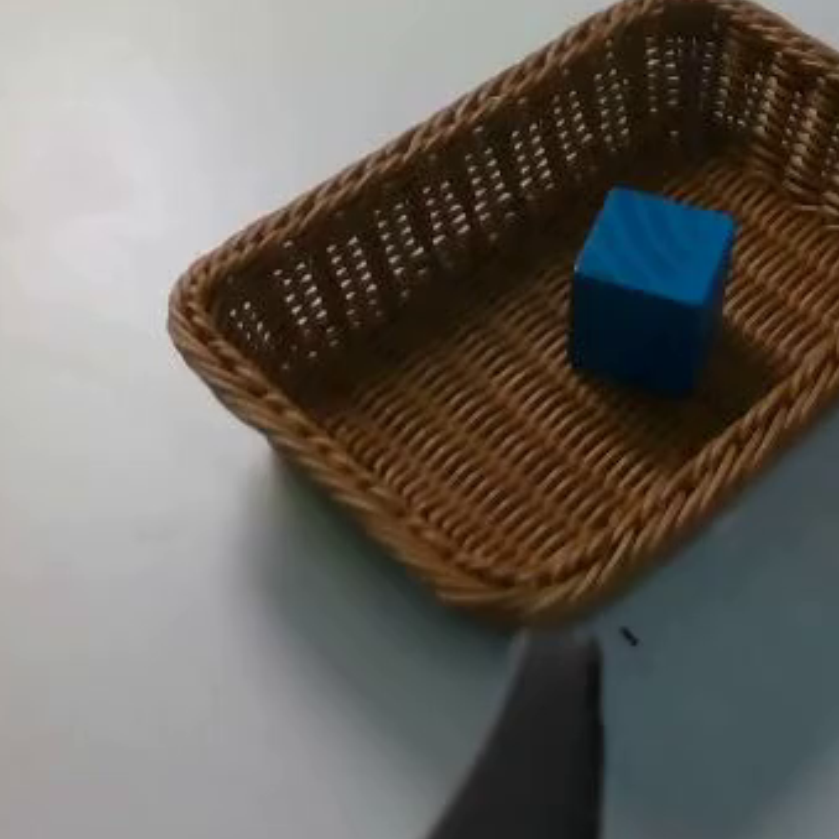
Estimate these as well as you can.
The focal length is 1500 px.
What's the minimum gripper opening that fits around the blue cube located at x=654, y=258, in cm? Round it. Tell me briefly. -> The blue cube located at x=654, y=258 is approximately 5 centimetres in width.
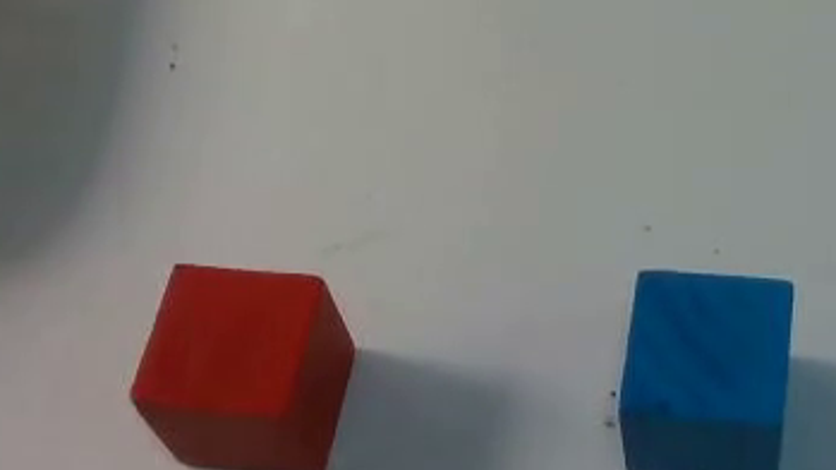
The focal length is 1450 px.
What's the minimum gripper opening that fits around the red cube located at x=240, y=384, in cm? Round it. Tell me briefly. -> The red cube located at x=240, y=384 is approximately 7 centimetres in width.
